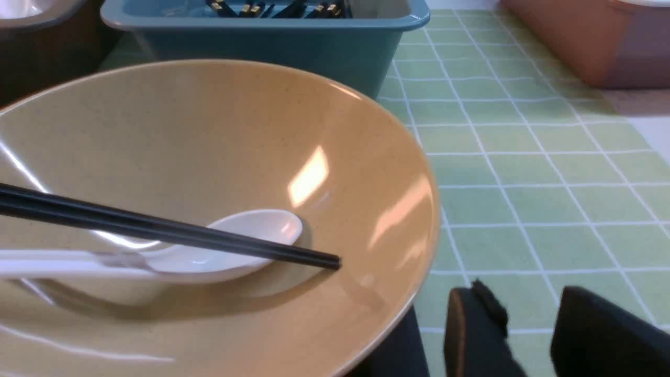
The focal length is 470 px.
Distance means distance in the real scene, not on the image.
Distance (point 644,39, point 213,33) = 35 centimeters.
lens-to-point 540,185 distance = 32 centimeters.
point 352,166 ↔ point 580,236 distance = 15 centimeters.
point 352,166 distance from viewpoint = 25 centimeters.
